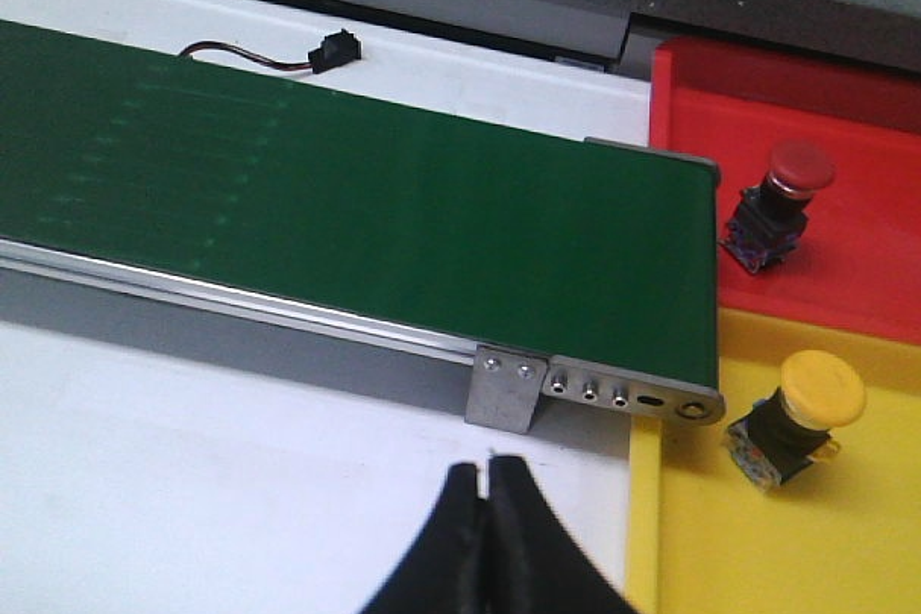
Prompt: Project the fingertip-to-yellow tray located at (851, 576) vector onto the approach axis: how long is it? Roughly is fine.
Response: 194 millimetres

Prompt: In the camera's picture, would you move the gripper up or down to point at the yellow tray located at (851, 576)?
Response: down

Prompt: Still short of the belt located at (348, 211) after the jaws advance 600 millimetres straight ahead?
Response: no

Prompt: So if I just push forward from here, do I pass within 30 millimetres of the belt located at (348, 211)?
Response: no

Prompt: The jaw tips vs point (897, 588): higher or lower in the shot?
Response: higher

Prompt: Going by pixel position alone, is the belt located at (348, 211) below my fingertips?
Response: no

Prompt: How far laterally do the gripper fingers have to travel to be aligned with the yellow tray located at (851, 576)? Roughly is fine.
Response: right 171 millimetres

